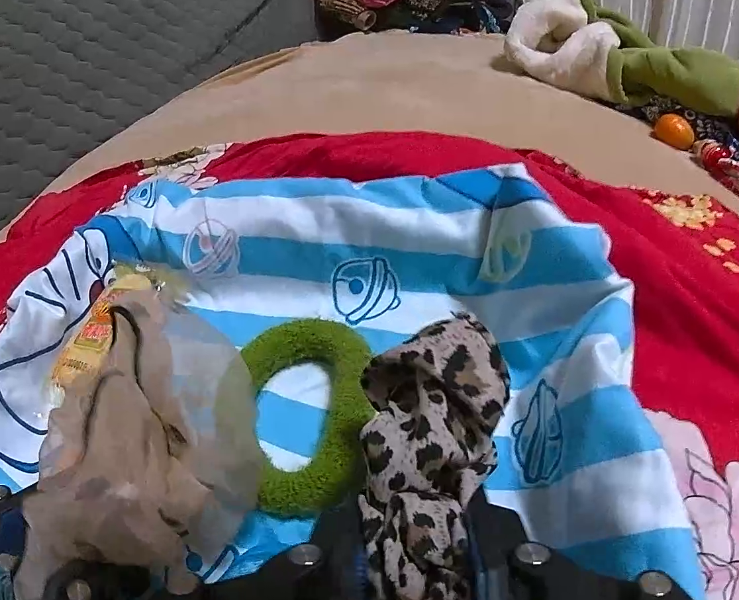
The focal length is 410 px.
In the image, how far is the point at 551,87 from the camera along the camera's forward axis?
0.615 m

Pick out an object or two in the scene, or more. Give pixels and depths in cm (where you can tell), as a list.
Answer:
- leopard-print scrunchie [433,439]: 8.8 cm
- green fuzzy scrunchie [307,413]: 16.0 cm
- grey headboard [62,42]

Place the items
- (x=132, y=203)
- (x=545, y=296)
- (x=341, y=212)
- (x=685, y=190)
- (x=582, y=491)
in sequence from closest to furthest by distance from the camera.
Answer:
(x=582, y=491) < (x=545, y=296) < (x=341, y=212) < (x=132, y=203) < (x=685, y=190)

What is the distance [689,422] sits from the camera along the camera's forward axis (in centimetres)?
13.9

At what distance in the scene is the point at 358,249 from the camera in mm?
194

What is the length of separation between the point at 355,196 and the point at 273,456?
0.395 feet

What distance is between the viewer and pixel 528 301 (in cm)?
15.7

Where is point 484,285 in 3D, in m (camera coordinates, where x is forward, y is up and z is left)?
(0.179, 0.007, -0.051)

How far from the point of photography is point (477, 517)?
8.3 cm

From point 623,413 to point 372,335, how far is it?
0.115 meters

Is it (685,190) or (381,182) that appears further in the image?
(685,190)

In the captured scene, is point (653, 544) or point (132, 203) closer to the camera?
point (653, 544)

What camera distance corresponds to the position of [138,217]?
219 mm

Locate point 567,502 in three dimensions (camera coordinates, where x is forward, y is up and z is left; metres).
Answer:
(0.105, -0.062, -0.061)

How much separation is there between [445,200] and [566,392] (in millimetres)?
103

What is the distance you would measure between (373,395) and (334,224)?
0.346 ft

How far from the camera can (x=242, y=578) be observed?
6.8 cm

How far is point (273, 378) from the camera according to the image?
17.3cm
